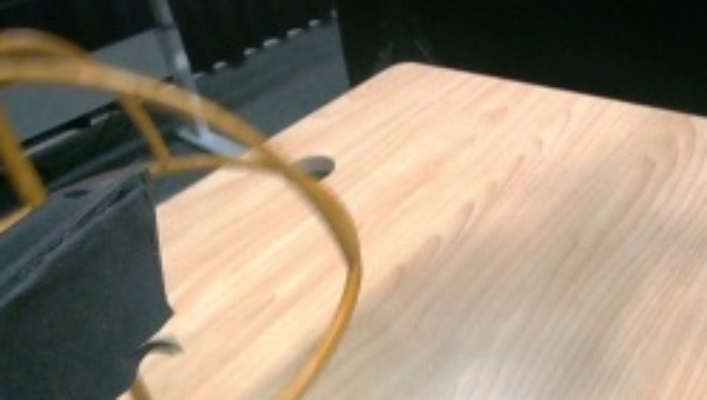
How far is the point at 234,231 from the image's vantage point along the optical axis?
0.530 meters

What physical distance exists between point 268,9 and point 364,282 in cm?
234.5

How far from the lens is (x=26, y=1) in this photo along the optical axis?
5.946 feet

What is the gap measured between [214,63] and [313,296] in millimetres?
2224

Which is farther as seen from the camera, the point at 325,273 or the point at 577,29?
the point at 577,29

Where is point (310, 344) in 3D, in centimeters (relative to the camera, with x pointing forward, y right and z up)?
(40.9, -2.7, -9.4)

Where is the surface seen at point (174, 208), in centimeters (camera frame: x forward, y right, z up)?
(57.8, -16.3, -0.7)

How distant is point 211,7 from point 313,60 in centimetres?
44.2

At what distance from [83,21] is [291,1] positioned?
95.5cm

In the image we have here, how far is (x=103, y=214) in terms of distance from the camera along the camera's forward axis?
7.9 cm

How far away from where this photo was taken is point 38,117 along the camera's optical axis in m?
1.640

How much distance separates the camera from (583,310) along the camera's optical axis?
15.36 inches

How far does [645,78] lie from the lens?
1.174m

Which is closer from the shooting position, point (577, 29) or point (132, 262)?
point (132, 262)

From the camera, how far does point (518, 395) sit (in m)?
0.348

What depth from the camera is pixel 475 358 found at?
1.229 feet

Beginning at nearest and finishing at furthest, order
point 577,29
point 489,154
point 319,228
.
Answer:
1. point 319,228
2. point 489,154
3. point 577,29

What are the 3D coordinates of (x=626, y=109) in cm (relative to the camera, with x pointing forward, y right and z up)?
(59.6, 27.3, 9.1)

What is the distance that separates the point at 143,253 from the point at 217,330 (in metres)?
0.362

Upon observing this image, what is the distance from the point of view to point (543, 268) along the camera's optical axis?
42.9 centimetres

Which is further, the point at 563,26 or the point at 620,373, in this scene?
the point at 563,26

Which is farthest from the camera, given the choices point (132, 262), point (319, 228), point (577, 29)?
point (577, 29)

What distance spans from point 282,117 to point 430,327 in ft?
5.751
